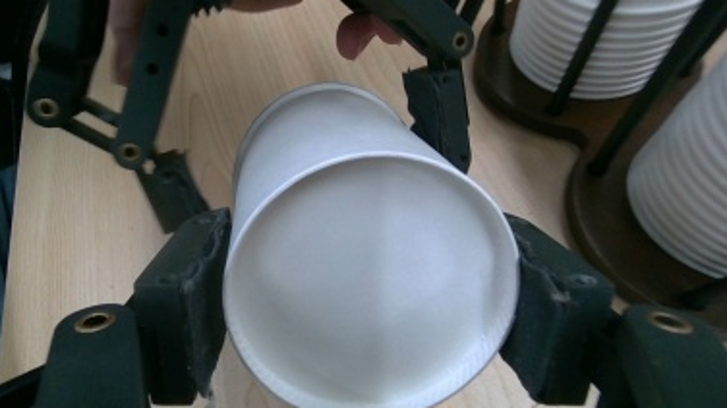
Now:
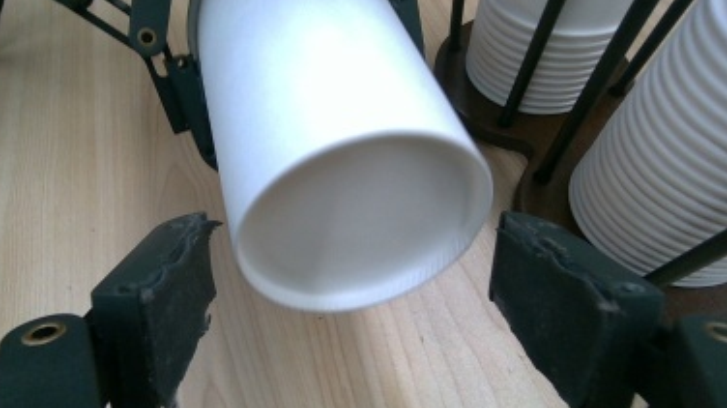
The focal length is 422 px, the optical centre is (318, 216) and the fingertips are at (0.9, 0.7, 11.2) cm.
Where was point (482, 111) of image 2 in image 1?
[529, 97]
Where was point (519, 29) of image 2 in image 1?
[574, 9]
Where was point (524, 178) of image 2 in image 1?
[576, 170]
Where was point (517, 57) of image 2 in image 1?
[571, 39]
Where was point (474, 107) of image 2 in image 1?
[520, 93]
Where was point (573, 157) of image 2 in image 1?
[633, 146]
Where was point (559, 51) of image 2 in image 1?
[622, 31]
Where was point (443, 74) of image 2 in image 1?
[486, 58]
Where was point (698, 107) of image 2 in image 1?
out of view
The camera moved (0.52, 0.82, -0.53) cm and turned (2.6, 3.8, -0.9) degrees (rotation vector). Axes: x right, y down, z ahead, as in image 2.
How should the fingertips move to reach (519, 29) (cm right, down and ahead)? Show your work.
In image 1: (574, 9)
Lens distortion: small, but the shift is too small to rely on once the turn is undone
Depth ≈ 19.1 cm
Right of the camera = (x - centre x) × depth / focal length = (519 - 318) × 19.1 / 422 = 9.1 cm
Down from the camera = (y - centre y) × depth / focal length = (29 - 216) × 19.1 / 422 = -8.5 cm
Offset = (right, down, depth) - fingertips = (9.1, -8.5, 19.1) - (0.9, 0.7, 11.2) = (8.2, -9.2, 7.9) cm
Is that point where the fingertips would close? no
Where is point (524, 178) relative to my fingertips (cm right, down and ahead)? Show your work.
In image 1: (576, 170)
Lens distortion: small
Corrected for the turn = (576, 170) rotated by (-2.6, -3.8, 0.9) degrees = (539, 194)
Disparity in y = 194 - 178 = 16 px
Pixels from centre = 194 - 216 = -22 px
Depth = (focal length × move down - pixels from centre × move ahead) / disparity = (422 × 0.82 - (-22) × (-0.53)) / 16 = (346.04 - 11.66) / 16 = 334.38 / 16 = 20.9 cm
Right of the camera = (x - centre x) × depth / focal length = (524 - 318) × 20.9 / 422 = 10.2 cm
Down from the camera = (y - centre y) × depth / focal length = (178 - 216) × 20.9 / 422 = -1.9 cm
Offset = (right, down, depth) - fingertips = (10.2, -1.9, 20.9) - (0.9, 0.7, 11.2) = (9.3, -2.6, 9.7) cm
Is that point where the fingertips would close? no
